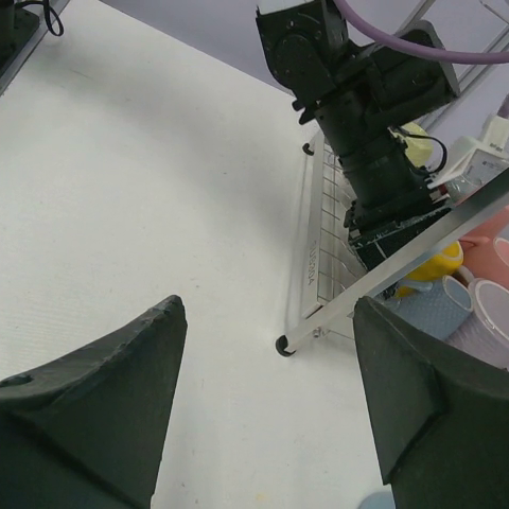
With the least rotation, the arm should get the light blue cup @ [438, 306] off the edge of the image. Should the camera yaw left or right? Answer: left
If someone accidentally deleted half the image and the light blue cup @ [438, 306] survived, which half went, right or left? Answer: left
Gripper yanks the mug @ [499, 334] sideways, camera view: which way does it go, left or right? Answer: left
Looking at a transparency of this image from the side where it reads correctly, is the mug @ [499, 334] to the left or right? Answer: right
